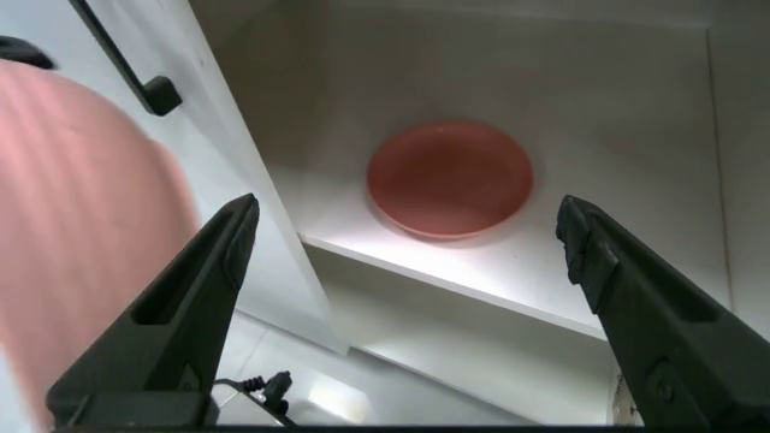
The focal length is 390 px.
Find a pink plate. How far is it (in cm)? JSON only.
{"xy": [450, 168], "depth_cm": 37.8}
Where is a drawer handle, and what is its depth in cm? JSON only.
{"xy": [159, 96], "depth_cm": 25.0}
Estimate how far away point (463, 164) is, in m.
0.380
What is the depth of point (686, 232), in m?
0.311
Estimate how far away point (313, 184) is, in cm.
40.6
